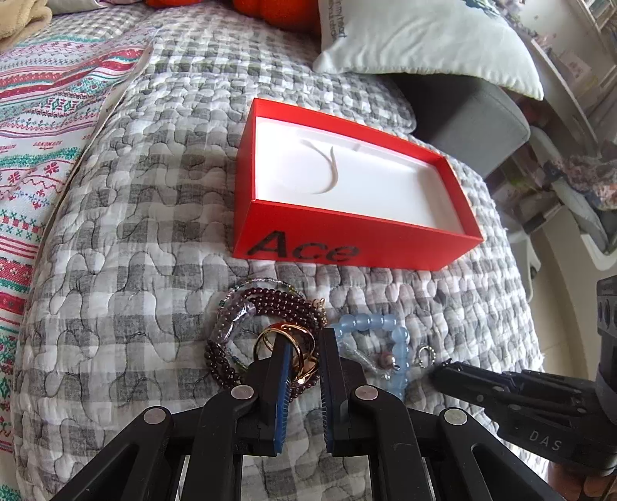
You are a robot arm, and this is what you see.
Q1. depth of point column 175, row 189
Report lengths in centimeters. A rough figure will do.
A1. 18 centimeters.

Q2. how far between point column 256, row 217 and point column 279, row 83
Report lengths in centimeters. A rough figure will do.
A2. 29 centimeters.

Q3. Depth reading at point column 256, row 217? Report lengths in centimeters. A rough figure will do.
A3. 14 centimeters.

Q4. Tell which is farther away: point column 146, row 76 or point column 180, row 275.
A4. Point column 146, row 76.

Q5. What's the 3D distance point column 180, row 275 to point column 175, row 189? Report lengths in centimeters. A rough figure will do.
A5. 7 centimeters.

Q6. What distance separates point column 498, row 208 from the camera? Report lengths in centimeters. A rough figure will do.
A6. 109 centimeters.

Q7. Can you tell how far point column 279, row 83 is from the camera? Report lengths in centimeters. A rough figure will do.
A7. 33 centimeters.

